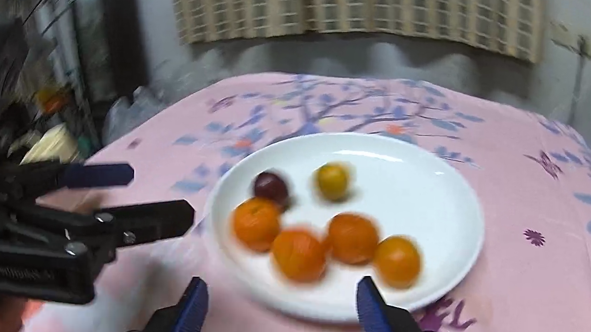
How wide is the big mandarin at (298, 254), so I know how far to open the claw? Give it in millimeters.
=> 41 mm
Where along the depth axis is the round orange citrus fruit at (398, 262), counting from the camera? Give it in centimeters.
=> Close to 19.0 cm.
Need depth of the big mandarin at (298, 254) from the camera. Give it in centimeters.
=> Approximately 20.8 cm.
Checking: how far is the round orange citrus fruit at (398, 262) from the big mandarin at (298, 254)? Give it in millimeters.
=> I'd say 72 mm.
